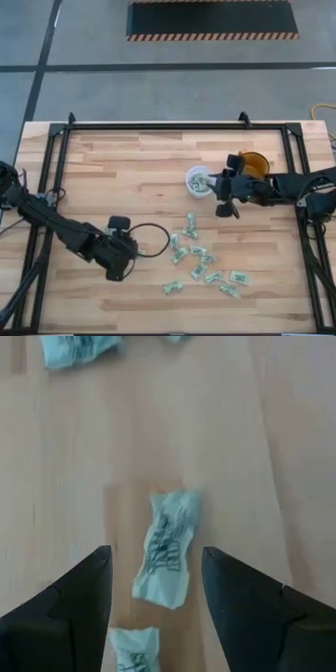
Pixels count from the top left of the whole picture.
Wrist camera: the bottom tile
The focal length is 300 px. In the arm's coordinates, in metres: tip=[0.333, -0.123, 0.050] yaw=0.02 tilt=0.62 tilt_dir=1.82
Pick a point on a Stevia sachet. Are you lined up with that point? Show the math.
Stevia sachet: pixel (165, 548)
Going straight down, the gripper lands at: (163, 565)
Error right in the image: about 0.000 m
Error up in the image: about 0.008 m
Image right, in the arm's axes = (cos(yaw), sin(yaw)) = (cos(0.02), sin(0.02)) = (1.000, 0.020)
Image up, in the arm's axes = (-sin(yaw), cos(yaw)) = (-0.020, 1.000)
Move = error right * image right + error up * image up = 0.000 * (1.000, 0.020) + 0.008 * (-0.020, 1.000) = (0.000, 0.008) m
Goal = tip + move = (0.333, -0.123) + (0.000, 0.008) = (0.333, -0.115) m
Distance to move = sqrt(0.000^2 + 0.008^2) = 0.008 m
Lined up (within 0.02 m)? 0.008 < 0.02, so yes
